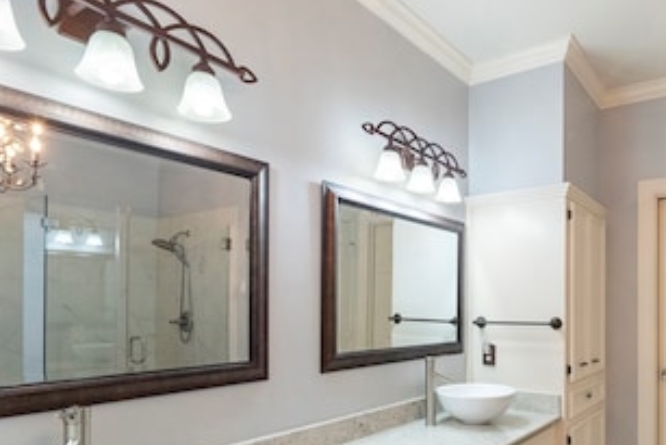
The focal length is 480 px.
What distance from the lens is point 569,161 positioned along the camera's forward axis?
2.45m

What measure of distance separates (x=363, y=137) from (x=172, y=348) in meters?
1.14

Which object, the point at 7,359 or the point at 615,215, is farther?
the point at 615,215

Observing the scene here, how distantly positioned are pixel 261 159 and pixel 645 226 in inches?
87.9

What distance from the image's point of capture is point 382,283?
2.16m

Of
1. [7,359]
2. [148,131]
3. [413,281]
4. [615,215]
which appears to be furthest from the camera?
[615,215]

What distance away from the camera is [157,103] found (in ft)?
5.47

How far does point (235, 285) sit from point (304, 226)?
0.36 m

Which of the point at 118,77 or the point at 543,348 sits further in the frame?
the point at 543,348

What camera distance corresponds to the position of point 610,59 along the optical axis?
8.39 ft

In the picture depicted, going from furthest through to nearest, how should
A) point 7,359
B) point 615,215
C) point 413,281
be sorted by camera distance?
point 615,215
point 413,281
point 7,359

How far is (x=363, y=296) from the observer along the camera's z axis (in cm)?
207

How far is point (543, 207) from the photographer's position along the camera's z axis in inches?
92.9

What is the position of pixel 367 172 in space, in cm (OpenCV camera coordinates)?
(19, -19, 217)

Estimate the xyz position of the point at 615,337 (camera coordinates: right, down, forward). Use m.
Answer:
(1.75, 0.70, 2.58)

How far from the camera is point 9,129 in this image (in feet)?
4.64

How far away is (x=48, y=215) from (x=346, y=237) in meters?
0.96

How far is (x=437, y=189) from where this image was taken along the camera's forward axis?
248 cm

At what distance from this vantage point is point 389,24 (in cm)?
240

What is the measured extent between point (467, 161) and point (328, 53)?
1.05 meters

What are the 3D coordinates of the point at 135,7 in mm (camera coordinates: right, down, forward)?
(-485, -559, 1665)

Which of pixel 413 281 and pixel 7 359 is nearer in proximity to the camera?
pixel 7 359

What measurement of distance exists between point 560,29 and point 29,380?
251 centimetres
